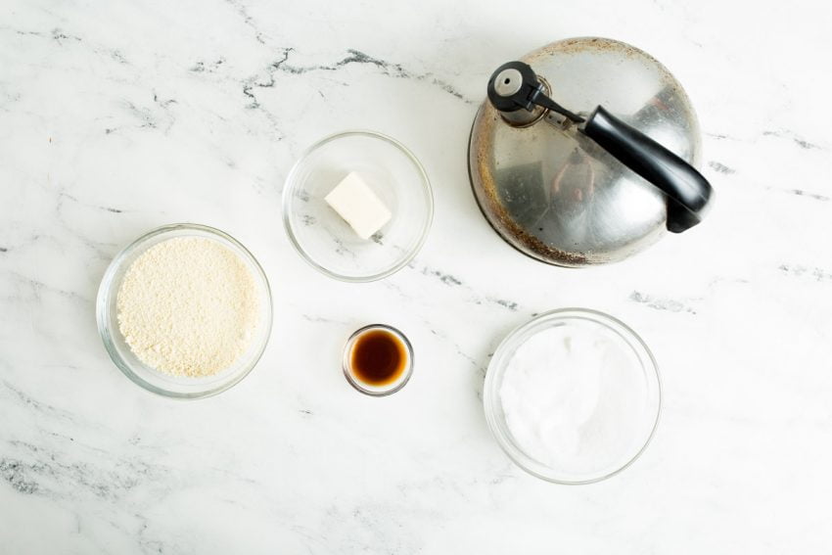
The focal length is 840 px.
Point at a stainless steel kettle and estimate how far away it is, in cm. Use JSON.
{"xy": [585, 154], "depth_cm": 61.2}
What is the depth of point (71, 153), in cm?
74.8
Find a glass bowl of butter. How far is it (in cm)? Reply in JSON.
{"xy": [357, 206], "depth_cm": 70.8}
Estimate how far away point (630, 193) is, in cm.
61.9
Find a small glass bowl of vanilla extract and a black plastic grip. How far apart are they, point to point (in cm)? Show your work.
Small glass bowl of vanilla extract: pixel (378, 360), depth ≈ 74.8 cm
Black plastic grip: pixel (654, 167), depth ≈ 57.9 cm
Gap in the image plane ≈ 24.9 cm
Depth gap = 74.8 - 57.9 = 16.9 cm
Total distance = √(gap in the image plane² + depth gap²) = √(24.9² + 16.9²) = 30.1 cm
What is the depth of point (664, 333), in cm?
75.0
